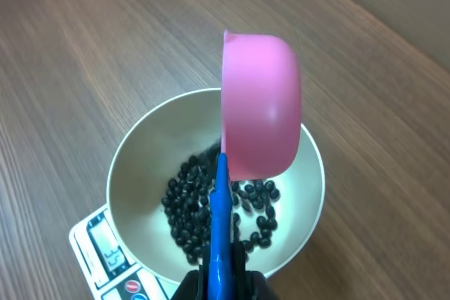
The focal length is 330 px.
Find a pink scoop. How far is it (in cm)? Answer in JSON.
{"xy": [260, 72], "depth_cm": 13.2}
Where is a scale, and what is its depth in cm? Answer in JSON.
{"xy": [133, 294], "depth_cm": 29.8}
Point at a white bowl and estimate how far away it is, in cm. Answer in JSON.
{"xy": [175, 132], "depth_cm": 31.0}
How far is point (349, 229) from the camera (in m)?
0.323
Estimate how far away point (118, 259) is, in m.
0.315
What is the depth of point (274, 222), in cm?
28.9
